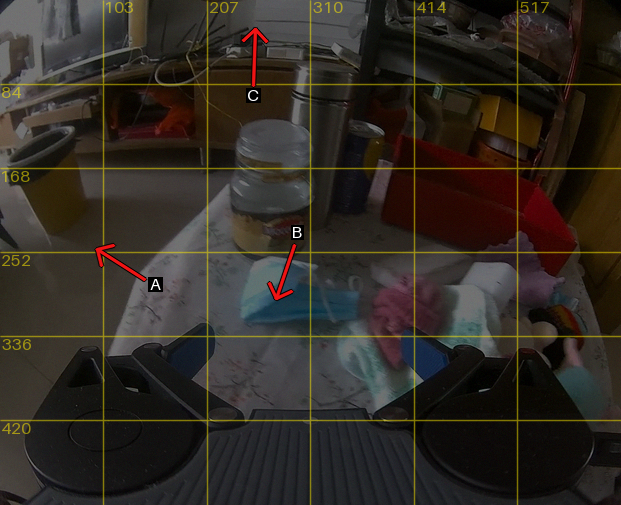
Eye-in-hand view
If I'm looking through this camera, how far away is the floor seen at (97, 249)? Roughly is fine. 25 inches
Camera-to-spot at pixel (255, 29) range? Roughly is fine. 31 inches
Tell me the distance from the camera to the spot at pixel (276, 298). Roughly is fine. 8 inches
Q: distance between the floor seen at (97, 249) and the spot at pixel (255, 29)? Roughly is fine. 35 inches
